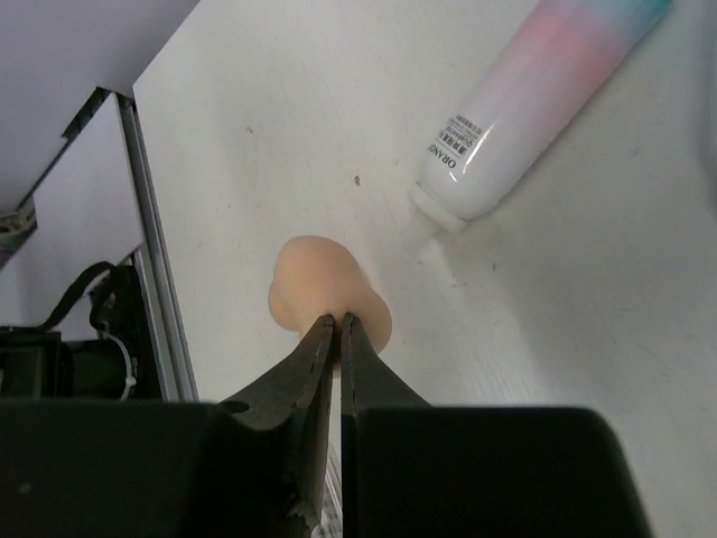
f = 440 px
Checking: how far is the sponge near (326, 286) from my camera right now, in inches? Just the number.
6.2
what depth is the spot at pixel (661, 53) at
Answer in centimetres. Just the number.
19.1
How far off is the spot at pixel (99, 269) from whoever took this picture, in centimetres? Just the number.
44.4
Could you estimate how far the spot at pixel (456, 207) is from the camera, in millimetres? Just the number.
208
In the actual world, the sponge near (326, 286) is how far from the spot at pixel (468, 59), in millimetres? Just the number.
168
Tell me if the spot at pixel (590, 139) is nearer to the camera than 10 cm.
no
